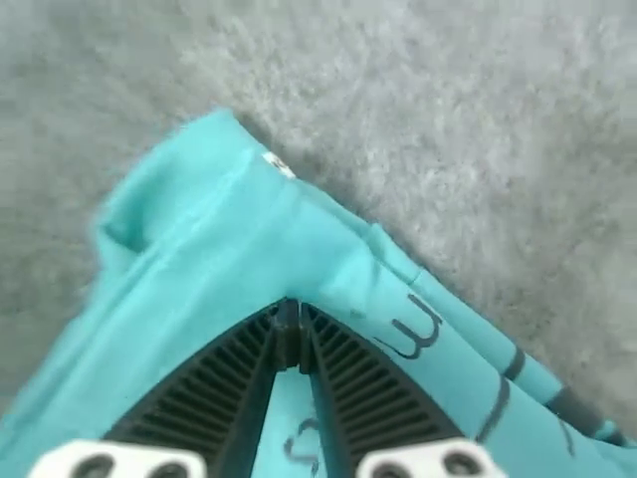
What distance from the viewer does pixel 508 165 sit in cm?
14.3

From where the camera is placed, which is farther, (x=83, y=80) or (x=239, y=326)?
(x=83, y=80)

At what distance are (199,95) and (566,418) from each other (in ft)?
0.509

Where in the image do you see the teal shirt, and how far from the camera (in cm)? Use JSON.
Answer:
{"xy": [200, 289], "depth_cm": 12.8}

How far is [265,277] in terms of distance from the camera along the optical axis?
130mm

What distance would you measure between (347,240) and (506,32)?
82 millimetres

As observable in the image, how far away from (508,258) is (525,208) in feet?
0.055

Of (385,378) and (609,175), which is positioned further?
(609,175)

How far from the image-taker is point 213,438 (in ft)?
0.267

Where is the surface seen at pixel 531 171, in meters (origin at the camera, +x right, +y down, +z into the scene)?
(0.065, -0.021, 0.143)

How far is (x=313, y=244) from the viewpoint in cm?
12.9

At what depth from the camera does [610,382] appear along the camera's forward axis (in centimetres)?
14.9

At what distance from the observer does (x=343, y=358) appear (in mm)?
103

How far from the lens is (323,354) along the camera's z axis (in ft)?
0.347

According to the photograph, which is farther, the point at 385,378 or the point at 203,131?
the point at 203,131

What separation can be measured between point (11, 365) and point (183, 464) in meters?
0.104

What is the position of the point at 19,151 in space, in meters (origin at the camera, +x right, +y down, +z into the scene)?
(-0.094, -0.026, 0.136)

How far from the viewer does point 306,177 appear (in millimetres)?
141
